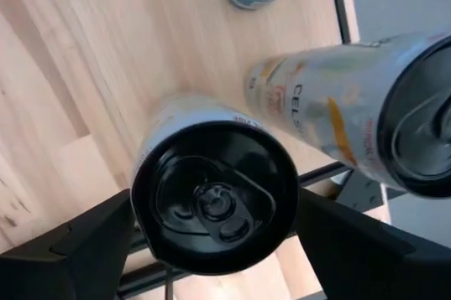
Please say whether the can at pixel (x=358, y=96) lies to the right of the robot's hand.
Yes.
